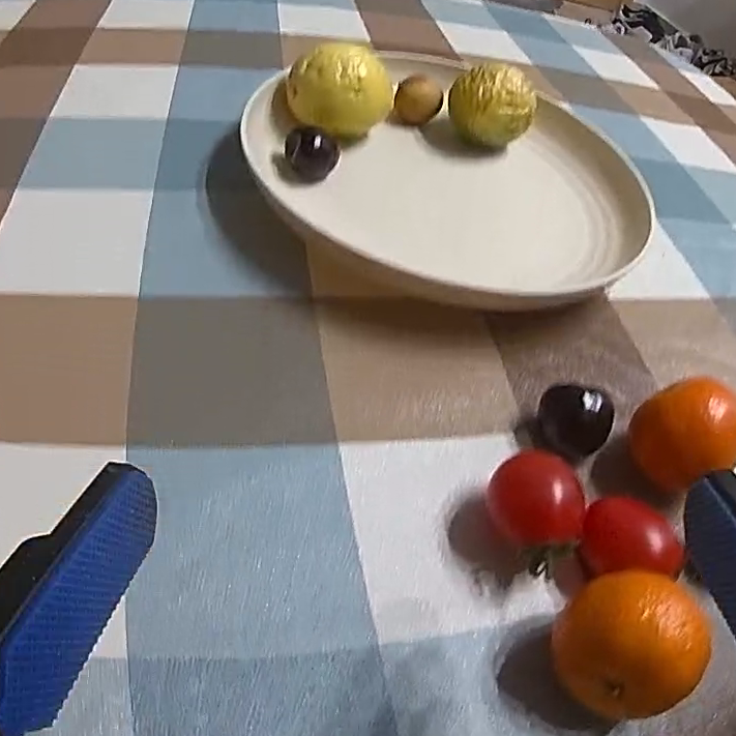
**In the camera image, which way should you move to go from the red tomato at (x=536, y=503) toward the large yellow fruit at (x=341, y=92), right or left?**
left

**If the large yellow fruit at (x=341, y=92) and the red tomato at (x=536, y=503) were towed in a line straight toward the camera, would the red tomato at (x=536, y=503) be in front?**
yes

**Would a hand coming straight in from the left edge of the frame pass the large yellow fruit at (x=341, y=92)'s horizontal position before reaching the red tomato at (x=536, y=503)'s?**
yes

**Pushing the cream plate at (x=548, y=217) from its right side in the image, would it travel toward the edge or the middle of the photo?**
the middle

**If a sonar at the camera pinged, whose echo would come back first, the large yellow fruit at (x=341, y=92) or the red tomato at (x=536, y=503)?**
the red tomato

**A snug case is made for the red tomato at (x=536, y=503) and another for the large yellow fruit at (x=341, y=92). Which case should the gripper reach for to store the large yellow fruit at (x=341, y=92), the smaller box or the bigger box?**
the bigger box

